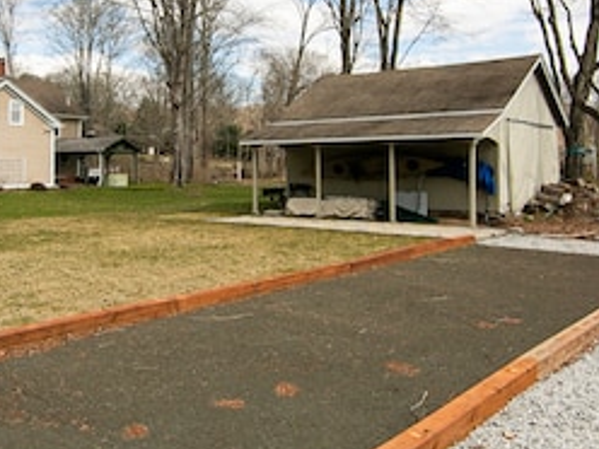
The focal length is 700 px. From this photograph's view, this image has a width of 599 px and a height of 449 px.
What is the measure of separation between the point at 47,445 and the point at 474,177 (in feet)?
46.8

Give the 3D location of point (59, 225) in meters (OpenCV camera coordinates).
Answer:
(-5.76, 0.04, 16.12)

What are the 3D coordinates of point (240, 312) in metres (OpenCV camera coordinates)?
(-0.63, 0.86, 7.11)

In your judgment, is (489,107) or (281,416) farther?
(489,107)

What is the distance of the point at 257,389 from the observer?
4805mm

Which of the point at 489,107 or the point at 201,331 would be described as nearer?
the point at 201,331

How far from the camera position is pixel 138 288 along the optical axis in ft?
26.9

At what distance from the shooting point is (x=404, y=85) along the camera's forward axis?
65.7ft

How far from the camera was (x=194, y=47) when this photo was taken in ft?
119

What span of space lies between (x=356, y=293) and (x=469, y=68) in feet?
41.8

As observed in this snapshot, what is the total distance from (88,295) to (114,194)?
2290 centimetres

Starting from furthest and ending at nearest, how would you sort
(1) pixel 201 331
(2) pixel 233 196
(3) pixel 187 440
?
1. (2) pixel 233 196
2. (1) pixel 201 331
3. (3) pixel 187 440

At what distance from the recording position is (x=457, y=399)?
181 inches

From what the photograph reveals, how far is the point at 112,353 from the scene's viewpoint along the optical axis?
17.9 feet

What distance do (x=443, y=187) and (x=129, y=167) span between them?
27.1 m

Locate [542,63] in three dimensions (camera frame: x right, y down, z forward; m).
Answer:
(6.26, -4.34, 19.70)

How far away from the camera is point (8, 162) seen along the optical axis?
31.8 metres

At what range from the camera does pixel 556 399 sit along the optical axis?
5.12 m

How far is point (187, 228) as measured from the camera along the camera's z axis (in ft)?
53.0

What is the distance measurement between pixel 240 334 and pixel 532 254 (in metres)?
7.66

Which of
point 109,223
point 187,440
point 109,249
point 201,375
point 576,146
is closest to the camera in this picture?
point 187,440

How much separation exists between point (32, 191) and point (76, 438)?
95.2 feet
